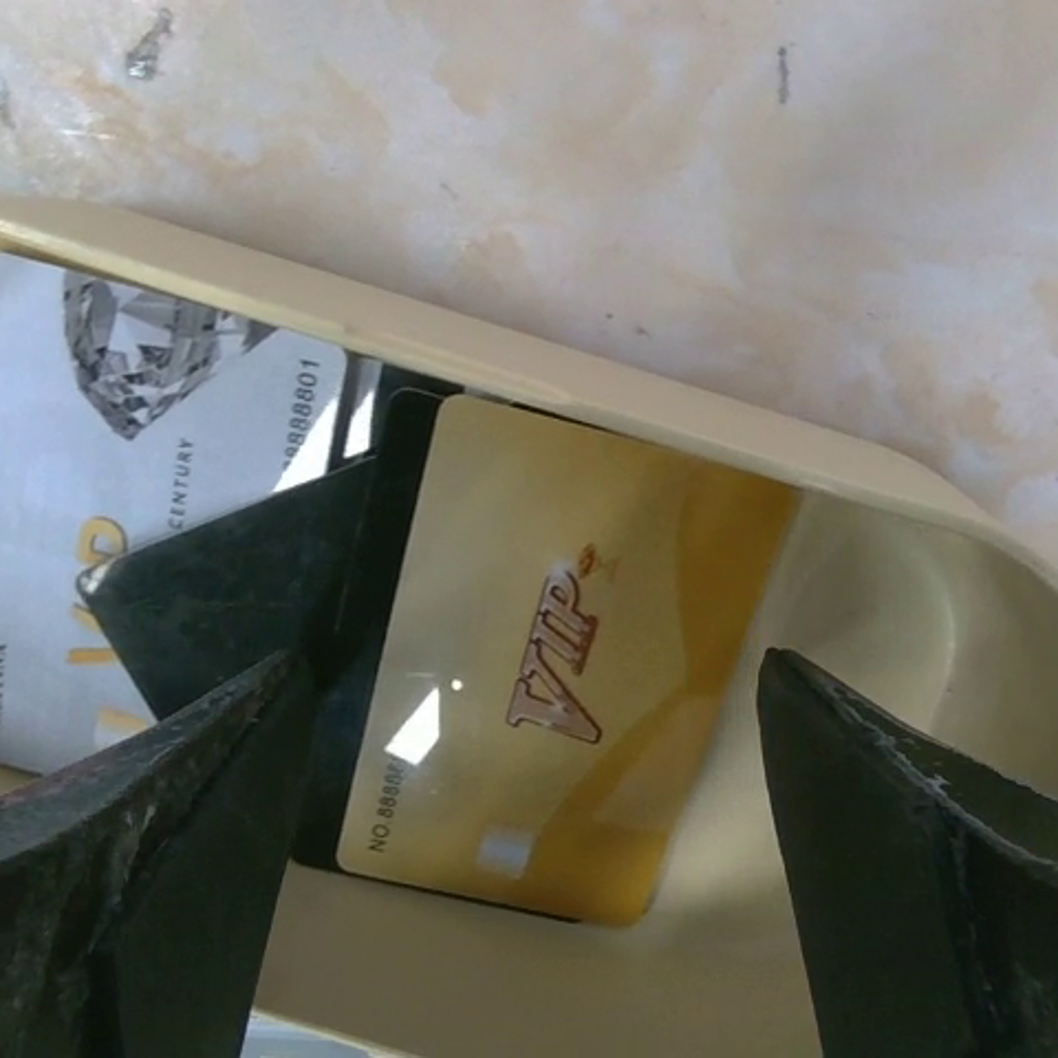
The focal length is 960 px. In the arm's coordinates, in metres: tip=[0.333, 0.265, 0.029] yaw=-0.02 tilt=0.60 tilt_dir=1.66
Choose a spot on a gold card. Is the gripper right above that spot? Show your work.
Gold card: at (596, 541)
Going straight down, the gripper lands at: (535, 666)
Gap right in the image ≈ 0.009 m
Gap up in the image ≈ 0.021 m
Image right, in the arm's axes = (cos(yaw), sin(yaw)) = (cos(-0.02), sin(-0.02)) = (1.000, -0.020)
Image up, in the arm's axes = (-sin(yaw), cos(yaw)) = (0.020, 1.000)
Move = gap right * image right + gap up * image up = 0.009 * (1.000, -0.020) + 0.021 * (0.020, 1.000) = (0.009, 0.021) m
Target = tip + move = (0.333, 0.265) + (0.009, 0.021) = (0.342, 0.286) m
Distance to move = sqrt(0.009^2 + 0.021^2) = 0.023 m
Lined up (within 0.02 m)? 0.023 >= 0.02, so no
